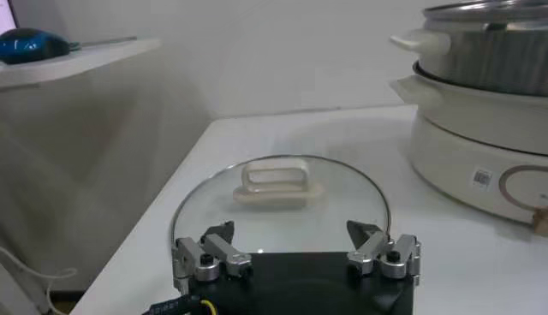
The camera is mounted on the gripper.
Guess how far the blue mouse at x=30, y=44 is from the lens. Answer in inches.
13.7 inches
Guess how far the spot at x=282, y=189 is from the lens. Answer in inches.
14.4 inches
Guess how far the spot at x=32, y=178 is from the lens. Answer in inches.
33.7 inches
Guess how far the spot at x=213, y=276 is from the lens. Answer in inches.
6.1 inches
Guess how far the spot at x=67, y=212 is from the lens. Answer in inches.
36.0 inches
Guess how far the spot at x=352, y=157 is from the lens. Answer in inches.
19.3 inches
